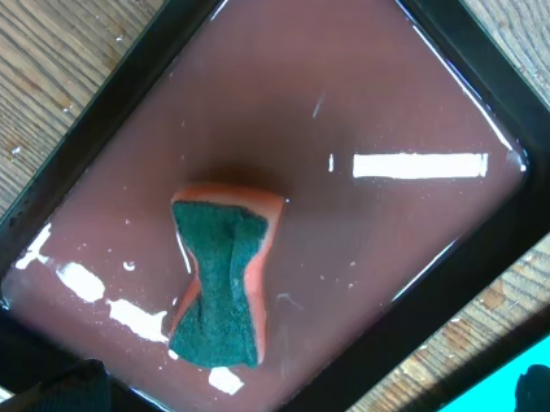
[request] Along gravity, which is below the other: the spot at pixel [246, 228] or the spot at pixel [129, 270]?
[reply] The spot at pixel [129, 270]
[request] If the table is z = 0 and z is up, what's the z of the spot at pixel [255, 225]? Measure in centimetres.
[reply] Roughly 2.7 centimeters
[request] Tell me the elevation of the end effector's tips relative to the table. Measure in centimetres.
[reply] Roughly 13.7 centimeters
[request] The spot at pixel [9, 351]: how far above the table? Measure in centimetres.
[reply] Roughly 1.7 centimeters
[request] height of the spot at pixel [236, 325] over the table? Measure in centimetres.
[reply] Roughly 2.5 centimeters
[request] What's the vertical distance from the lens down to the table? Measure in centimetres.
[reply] Roughly 21.5 centimeters
